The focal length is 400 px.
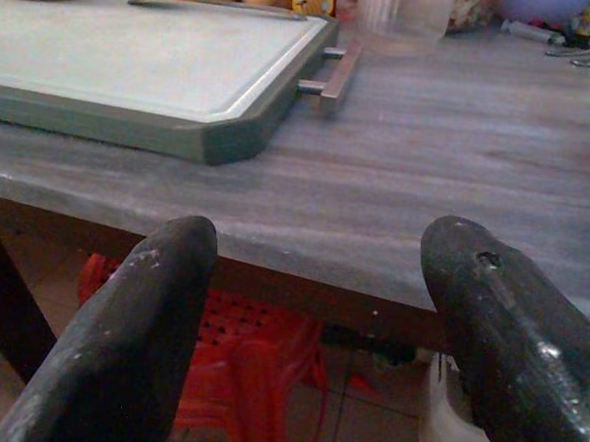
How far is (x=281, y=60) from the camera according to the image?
11.09 inches

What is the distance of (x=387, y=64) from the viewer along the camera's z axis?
1.160 feet

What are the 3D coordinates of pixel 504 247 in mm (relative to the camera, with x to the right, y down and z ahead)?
(42, 5, 79)

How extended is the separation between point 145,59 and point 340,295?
8.35 inches

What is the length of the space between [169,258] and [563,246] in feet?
0.564

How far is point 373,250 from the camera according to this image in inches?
6.46

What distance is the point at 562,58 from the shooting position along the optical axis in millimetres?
413

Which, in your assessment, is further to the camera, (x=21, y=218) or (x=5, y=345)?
(x=5, y=345)

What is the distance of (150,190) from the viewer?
0.186 m

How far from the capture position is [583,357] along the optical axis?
5.6 cm

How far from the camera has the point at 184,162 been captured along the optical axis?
0.672 ft

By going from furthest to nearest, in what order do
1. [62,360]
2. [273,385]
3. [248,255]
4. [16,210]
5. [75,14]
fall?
[273,385] > [75,14] > [16,210] > [248,255] > [62,360]

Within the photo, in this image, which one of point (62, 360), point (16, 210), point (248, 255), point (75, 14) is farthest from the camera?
point (75, 14)

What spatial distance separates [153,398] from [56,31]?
0.343 metres

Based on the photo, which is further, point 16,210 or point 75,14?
point 75,14

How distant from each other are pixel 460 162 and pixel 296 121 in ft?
0.331

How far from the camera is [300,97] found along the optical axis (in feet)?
0.910

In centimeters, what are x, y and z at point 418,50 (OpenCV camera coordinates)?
(12.0, -16.7, 38.4)

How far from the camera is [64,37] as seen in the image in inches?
11.68

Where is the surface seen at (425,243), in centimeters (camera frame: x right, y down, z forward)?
(3.3, 0.6, 10.2)

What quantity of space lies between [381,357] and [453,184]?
749mm

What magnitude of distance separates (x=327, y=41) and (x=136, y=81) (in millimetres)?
186

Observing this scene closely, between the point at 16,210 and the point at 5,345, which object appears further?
the point at 5,345
